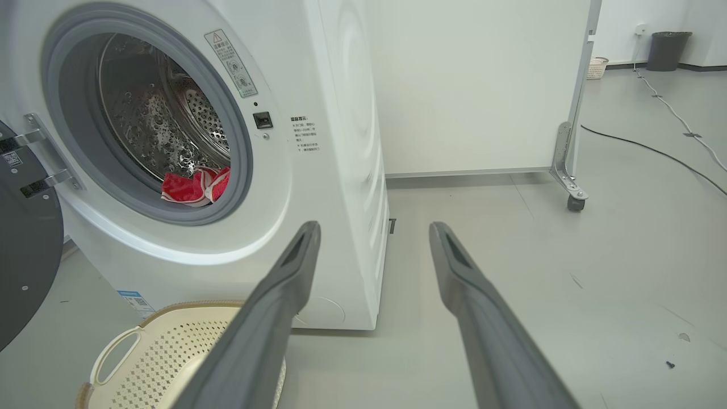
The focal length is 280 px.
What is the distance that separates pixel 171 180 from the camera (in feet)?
1.566

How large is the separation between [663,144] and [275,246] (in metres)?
1.357

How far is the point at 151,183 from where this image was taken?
0.470 metres

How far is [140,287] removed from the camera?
53.7 cm

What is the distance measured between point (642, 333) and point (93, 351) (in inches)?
41.93

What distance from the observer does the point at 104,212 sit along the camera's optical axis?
1.504 feet

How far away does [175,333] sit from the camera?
19.87 inches

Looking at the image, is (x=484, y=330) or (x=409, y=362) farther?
(x=409, y=362)

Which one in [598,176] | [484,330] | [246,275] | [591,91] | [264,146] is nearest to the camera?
[484,330]

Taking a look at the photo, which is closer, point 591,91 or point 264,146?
point 264,146

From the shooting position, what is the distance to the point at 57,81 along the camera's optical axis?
35.7cm

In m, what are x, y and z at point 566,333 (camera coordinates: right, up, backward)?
(0.353, -0.225, -0.470)

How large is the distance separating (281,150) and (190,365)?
47.1 cm

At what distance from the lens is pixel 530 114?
77.0 cm

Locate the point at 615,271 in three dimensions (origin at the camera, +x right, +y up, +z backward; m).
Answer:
(0.523, -0.142, -0.557)

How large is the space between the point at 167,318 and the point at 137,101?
39.0 cm

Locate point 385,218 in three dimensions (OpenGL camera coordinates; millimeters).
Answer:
(65, -42, -732)

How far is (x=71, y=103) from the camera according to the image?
382 millimetres

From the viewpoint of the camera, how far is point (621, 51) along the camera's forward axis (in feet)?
5.935

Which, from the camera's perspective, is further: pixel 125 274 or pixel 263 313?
pixel 125 274

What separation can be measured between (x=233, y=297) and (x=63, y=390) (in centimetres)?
40.8

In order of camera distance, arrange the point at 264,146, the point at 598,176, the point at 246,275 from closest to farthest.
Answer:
the point at 264,146 → the point at 246,275 → the point at 598,176

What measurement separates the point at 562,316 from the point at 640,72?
2.134 meters
